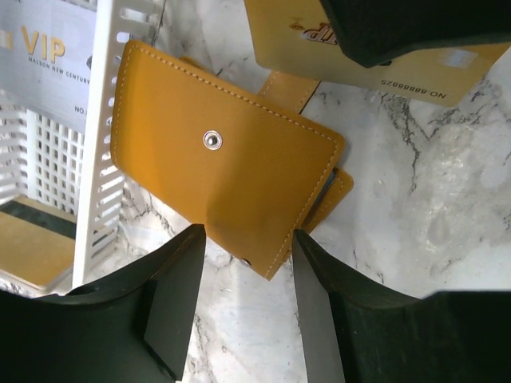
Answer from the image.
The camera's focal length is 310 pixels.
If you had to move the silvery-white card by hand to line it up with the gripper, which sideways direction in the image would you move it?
right
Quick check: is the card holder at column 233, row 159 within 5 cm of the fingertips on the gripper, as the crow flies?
yes
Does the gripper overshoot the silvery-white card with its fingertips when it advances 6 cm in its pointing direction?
no
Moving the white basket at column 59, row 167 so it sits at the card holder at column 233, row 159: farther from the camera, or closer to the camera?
closer
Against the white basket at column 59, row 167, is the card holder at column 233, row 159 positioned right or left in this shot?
right
